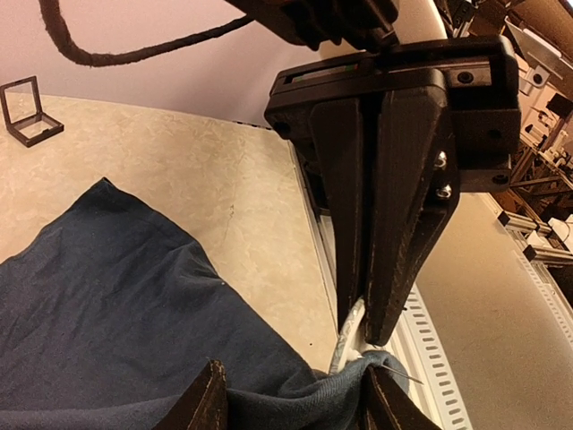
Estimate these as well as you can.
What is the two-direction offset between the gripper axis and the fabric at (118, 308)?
Left by 138 mm, then down by 80 mm
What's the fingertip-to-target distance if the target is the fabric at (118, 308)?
Roughly 192 mm
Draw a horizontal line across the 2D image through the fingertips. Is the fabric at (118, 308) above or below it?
Above
